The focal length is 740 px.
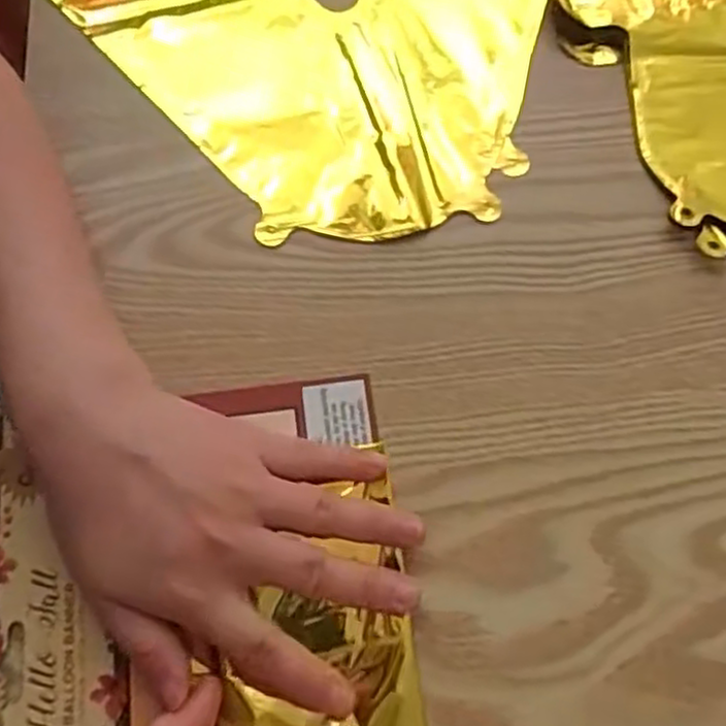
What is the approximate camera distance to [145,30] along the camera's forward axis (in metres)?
0.394

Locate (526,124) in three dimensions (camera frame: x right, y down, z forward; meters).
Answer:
(0.085, -0.124, 0.374)

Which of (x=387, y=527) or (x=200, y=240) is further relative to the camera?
(x=200, y=240)

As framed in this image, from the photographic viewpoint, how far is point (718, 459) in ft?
1.081

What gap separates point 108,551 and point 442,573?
0.430 feet

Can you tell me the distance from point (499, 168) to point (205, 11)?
0.615 ft

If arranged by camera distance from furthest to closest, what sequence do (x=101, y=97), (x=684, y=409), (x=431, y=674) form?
(x=101, y=97)
(x=684, y=409)
(x=431, y=674)

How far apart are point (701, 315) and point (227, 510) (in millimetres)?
231

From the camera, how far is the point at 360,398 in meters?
0.333

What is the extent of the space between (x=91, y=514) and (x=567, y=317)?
221 millimetres

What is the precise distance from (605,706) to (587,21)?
0.325 m

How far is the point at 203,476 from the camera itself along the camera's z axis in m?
0.285

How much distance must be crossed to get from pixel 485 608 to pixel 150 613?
130mm

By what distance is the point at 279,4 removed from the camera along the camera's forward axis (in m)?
0.397

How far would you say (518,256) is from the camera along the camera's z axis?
355 millimetres

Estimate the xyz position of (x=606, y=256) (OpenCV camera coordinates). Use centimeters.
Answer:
(11.7, -5.2, 35.4)

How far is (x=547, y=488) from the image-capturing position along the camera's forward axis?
0.323m

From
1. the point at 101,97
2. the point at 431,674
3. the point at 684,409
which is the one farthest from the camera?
the point at 101,97

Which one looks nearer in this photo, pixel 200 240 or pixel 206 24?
pixel 200 240

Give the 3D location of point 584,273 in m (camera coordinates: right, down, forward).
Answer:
(0.105, -0.043, 0.351)

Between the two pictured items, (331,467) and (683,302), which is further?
(683,302)

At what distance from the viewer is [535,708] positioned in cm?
29.9

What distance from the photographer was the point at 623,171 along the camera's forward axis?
1.213 feet
